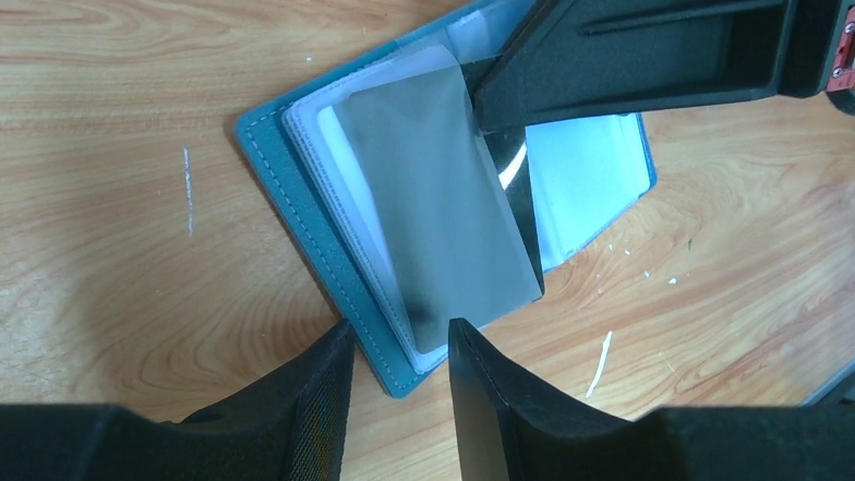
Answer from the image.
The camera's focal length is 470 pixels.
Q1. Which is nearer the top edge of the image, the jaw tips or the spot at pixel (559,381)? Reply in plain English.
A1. The jaw tips are closer to the top edge than the spot at pixel (559,381).

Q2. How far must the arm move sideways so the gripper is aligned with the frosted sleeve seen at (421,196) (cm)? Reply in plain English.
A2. The side offset from the fingertips to the frosted sleeve seen at (421,196) works out to 0.6cm right.

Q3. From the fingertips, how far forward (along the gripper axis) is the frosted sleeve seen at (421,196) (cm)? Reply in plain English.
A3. The remaining forward travel before the fingers are even with the frosted sleeve seen at (421,196) is 2.9cm.

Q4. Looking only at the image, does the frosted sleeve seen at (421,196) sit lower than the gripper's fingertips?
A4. No.

